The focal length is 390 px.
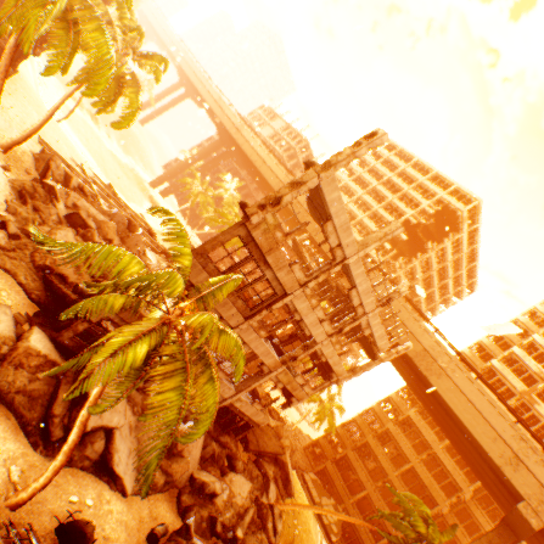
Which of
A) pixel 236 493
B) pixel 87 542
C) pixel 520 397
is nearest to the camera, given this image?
pixel 87 542

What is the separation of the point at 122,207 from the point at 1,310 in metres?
27.3

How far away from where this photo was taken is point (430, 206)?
62.6 m

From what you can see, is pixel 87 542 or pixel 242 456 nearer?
pixel 87 542

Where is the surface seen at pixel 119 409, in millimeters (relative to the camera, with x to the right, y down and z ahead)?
(-5879, 5336, 14940)

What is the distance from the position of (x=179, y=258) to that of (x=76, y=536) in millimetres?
8586

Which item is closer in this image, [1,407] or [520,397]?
[1,407]

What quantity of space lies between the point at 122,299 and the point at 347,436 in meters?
50.7

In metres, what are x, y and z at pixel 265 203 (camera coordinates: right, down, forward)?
(-0.22, -2.51, 14.63)

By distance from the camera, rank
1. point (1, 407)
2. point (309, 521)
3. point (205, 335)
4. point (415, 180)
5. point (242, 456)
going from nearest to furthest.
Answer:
1. point (205, 335)
2. point (1, 407)
3. point (242, 456)
4. point (309, 521)
5. point (415, 180)

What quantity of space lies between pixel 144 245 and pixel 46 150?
939 centimetres

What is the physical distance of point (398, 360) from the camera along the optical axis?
40249 mm

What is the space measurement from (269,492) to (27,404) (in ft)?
55.1

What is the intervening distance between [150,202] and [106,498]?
208ft

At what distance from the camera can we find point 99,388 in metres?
10.7

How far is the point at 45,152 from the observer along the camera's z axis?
2864cm

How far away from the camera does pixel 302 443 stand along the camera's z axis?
183 ft

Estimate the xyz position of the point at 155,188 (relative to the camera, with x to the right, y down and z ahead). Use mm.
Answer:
(-22139, -15792, 75032)

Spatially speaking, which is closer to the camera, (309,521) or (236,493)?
(236,493)

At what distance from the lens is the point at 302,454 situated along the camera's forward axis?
51.1 m

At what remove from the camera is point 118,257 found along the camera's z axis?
8857 millimetres

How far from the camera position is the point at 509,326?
177 inches

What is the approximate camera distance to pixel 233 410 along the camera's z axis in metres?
23.0
